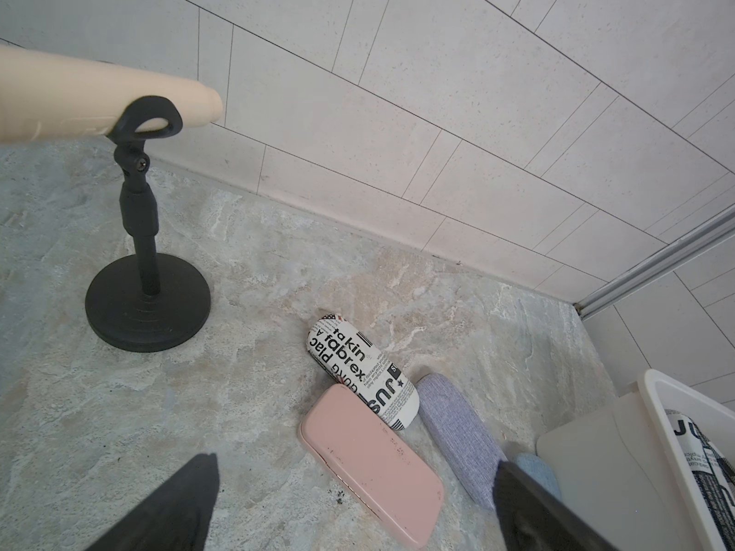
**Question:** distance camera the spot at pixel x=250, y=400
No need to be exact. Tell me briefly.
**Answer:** Maybe 12in.

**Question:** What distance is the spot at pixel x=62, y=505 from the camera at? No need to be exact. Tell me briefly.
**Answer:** Looks like 9in.

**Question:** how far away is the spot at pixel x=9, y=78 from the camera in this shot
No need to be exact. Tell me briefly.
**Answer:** Somewhere near 5in.

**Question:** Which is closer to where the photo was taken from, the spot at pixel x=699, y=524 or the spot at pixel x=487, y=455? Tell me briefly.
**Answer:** The spot at pixel x=699, y=524 is in front.

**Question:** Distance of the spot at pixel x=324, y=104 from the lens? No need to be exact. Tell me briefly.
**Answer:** The spot at pixel x=324, y=104 sits about 17in away.

